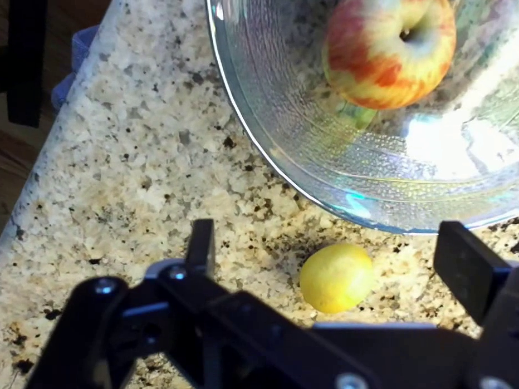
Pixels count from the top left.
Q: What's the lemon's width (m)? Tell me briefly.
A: Maybe 0.068 m.
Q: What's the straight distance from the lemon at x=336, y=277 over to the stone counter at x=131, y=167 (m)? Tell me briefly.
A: Just about 0.197 m.
